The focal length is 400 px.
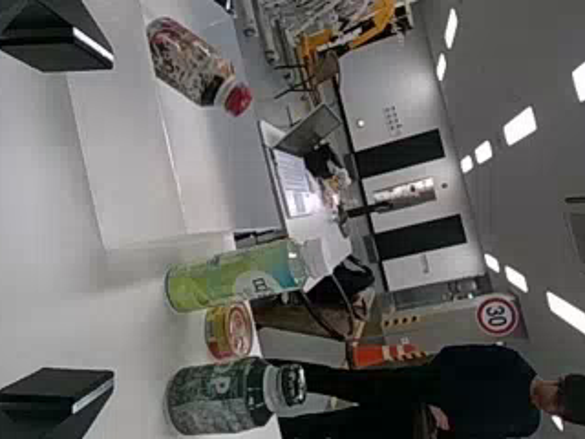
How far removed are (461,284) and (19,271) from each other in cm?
692.3

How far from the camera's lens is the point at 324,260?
1.352 ft

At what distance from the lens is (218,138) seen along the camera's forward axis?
2.080ft

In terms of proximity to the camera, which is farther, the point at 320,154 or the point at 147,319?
the point at 320,154

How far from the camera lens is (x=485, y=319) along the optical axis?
4.455 m

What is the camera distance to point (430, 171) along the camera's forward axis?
627.1cm

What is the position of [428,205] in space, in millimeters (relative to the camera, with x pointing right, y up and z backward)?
(2203, 222, -6330)

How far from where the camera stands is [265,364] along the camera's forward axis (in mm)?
395

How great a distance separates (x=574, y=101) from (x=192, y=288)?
397.4 cm

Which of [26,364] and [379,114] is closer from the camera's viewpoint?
[26,364]

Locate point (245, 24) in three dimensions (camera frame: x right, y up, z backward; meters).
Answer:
(-0.456, 1.921, -3.907)

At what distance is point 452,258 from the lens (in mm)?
6424

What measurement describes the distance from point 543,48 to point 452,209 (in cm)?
306.3

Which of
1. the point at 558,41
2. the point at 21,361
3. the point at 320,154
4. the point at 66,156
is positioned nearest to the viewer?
the point at 21,361

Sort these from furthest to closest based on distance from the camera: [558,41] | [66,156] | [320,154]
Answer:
[558,41] → [320,154] → [66,156]

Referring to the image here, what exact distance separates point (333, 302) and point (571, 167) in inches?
119.94

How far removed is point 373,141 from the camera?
6.309 metres

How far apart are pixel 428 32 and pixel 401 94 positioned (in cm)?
100.8

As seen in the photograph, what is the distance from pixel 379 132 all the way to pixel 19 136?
6331 millimetres

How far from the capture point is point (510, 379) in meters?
1.759

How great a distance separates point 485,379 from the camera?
1.771 m

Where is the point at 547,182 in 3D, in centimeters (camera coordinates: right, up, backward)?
(276.0, 40.6, -416.3)

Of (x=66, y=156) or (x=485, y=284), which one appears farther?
(x=485, y=284)
